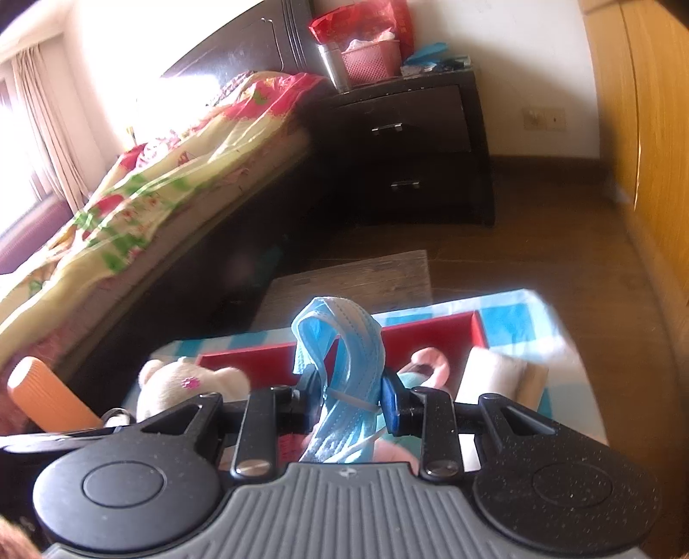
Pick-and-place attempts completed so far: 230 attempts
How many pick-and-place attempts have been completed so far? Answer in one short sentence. So far, 230 attempts have been completed.
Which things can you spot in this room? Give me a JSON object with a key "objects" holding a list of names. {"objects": ["bed", "floral bedding", "nightstand", "pink basket", "red bag", "curtain", "blue face mask", "white plush toy", "red box", "checked cloth", "wall socket", "gripper"]}
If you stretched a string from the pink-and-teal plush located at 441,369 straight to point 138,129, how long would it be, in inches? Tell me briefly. It's about 94.2 inches.
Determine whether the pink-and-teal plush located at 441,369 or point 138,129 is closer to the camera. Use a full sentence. The pink-and-teal plush located at 441,369 is closer to the camera.
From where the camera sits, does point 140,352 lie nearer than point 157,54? yep
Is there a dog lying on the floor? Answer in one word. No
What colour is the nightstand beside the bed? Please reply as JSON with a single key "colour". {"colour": "black"}
